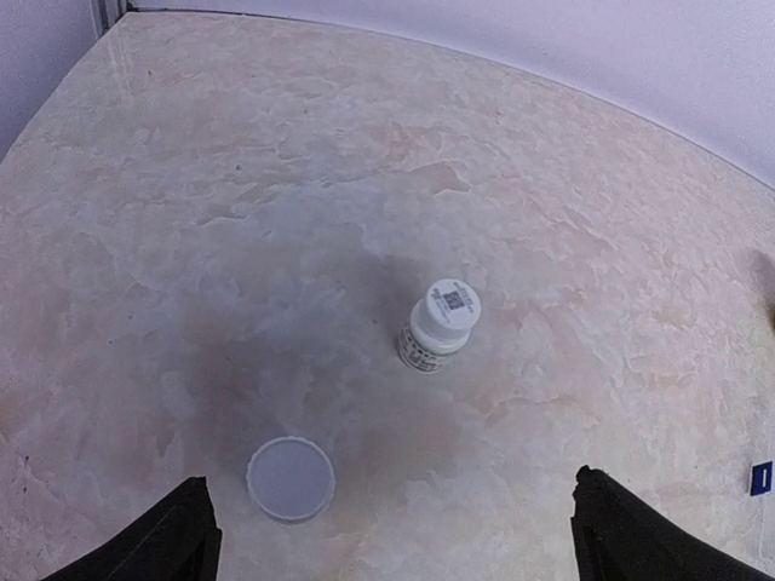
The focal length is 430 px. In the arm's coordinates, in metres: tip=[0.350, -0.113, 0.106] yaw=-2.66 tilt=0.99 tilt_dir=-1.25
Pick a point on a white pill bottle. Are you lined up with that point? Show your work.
White pill bottle: at (442, 320)
Where the gripper would land, going straight down: (343, 507)
Error right in the image: about 0.034 m
Error up in the image: about 0.075 m
Image right, in the arm's axes = (cos(yaw), sin(yaw)) = (cos(-2.66), sin(-2.66)) = (-0.886, -0.463)
Image up, in the arm's axes = (-sin(yaw), cos(yaw)) = (0.463, -0.886)
Move = error right * image right + error up * image up = 0.034 * (-0.886, -0.463) + 0.075 * (0.463, -0.886) = (0.005, -0.082) m
Target = tip + move = (0.350, -0.113) + (0.005, -0.082) = (0.355, -0.195) m
Length of the move = sqrt(0.005^2 + (-0.082)^2) = 0.082 m
Lined up (within 0.02 m)? 0.082 >= 0.02, so no
